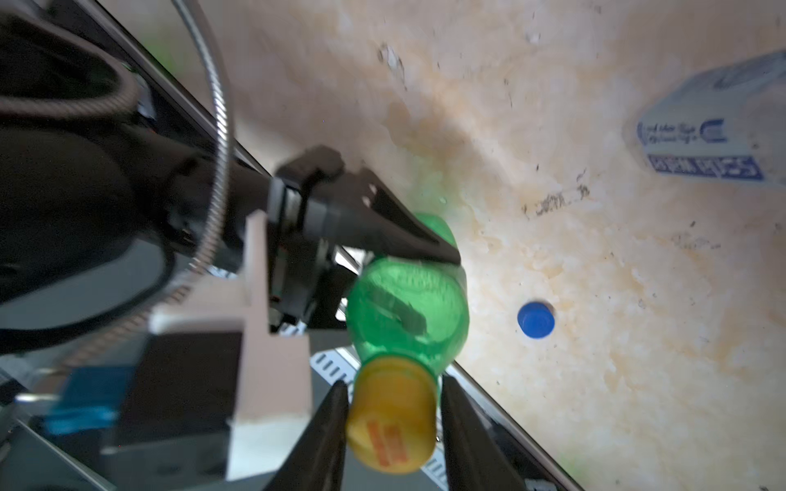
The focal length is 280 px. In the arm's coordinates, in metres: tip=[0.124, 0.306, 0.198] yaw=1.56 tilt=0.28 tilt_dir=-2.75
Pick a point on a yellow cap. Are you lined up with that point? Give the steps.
Yellow cap: pixel (391, 422)
Going straight down, the gripper lands at: (397, 398)
Error right in the image: about 0.000 m
Error up in the image: about 0.005 m (measured in the arm's xy plane; from this camera angle, the point appears below the landing spot)
Image right, in the arm's axes = (cos(yaw), sin(yaw)) = (cos(1.56), sin(1.56)) = (0.011, 1.000)
Image up, in the arm's axes = (-sin(yaw), cos(yaw)) = (-1.000, 0.011)
Move = error right * image right + error up * image up = 0.000 * (0.011, 1.000) + 0.005 * (-1.000, 0.011) = (-0.005, 0.000) m
New position = tip + move = (0.124, 0.306) + (-0.005, 0.000) = (0.119, 0.306) m
Length of the move = sqrt((-0.005)^2 + 0.000^2) = 0.005 m
Lined up (within 0.02 m)? 0.005 < 0.02, so yes
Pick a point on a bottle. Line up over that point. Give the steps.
Bottle: pixel (407, 309)
Going straight down, the gripper lands at: (397, 398)
Error right in the image: about 0.001 m
Error up in the image: about 0.015 m
Image right, in the arm's axes = (cos(yaw), sin(yaw)) = (cos(1.56), sin(1.56)) = (0.011, 1.000)
Image up, in the arm's axes = (-sin(yaw), cos(yaw)) = (-1.000, 0.011)
Move = error right * image right + error up * image up = 0.001 * (0.011, 1.000) + 0.015 * (-1.000, 0.011) = (-0.015, 0.001) m
New position = tip + move = (0.124, 0.306) + (-0.015, 0.001) = (0.109, 0.307) m
Length of the move = sqrt((-0.015)^2 + 0.001^2) = 0.015 m
Lined up to begin with (within 0.02 m)? 0.015 < 0.02, so yes
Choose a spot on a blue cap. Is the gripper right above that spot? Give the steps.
Blue cap: pixel (536, 318)
Going straight down, the gripper lands at: (397, 398)
Error right in the image: about 0.117 m
Error up in the image: about -0.055 m (measured in the arm's xy plane; from this camera angle, the point appears above the landing spot)
Image right, in the arm's axes = (cos(yaw), sin(yaw)) = (cos(1.56), sin(1.56)) = (0.011, 1.000)
Image up, in the arm's axes = (-sin(yaw), cos(yaw)) = (-1.000, 0.011)
Move = error right * image right + error up * image up = 0.117 * (0.011, 1.000) + (-0.055) * (-1.000, 0.011) = (0.056, 0.116) m
New position = tip + move = (0.124, 0.306) + (0.056, 0.116) = (0.180, 0.422) m
Length of the move = sqrt(0.056^2 + 0.116^2) = 0.129 m
Lined up (within 0.02 m)? 0.129 >= 0.02, so no
